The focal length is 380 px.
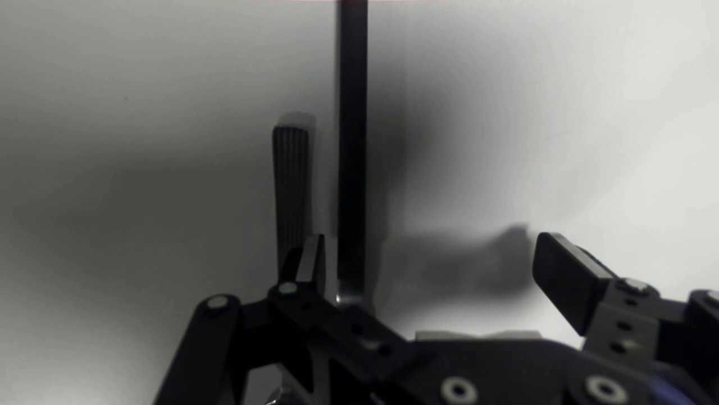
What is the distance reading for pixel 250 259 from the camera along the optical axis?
16.7cm

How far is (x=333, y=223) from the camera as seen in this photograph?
0.536 ft

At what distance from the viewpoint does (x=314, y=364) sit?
0.096 m

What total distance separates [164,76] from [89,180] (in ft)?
0.173

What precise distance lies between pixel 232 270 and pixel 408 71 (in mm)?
110

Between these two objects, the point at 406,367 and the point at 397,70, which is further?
the point at 397,70

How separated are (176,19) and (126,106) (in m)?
0.037

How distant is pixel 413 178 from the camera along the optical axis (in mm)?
158

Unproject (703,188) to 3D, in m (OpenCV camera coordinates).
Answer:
(0.151, -0.006, 0.167)

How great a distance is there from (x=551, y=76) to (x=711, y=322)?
0.094 m

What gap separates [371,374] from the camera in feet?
0.250

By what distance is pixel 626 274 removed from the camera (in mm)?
180

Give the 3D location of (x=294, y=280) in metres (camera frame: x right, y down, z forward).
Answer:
(-0.019, 0.025, 0.120)

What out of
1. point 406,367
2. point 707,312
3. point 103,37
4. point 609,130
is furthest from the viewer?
point 609,130

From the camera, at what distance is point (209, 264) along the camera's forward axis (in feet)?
0.548

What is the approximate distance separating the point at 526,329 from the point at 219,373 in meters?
0.157

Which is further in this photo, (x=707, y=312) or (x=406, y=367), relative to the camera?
(x=707, y=312)

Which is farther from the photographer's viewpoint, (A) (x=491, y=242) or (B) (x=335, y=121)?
(A) (x=491, y=242)

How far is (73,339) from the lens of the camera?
17.6 centimetres

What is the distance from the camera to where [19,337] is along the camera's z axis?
17.4 cm

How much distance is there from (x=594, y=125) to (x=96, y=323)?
0.230 meters

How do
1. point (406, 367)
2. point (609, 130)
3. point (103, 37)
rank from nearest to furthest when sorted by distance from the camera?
point (406, 367) → point (103, 37) → point (609, 130)

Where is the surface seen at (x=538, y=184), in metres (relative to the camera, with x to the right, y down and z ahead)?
(0.078, -0.007, 0.162)
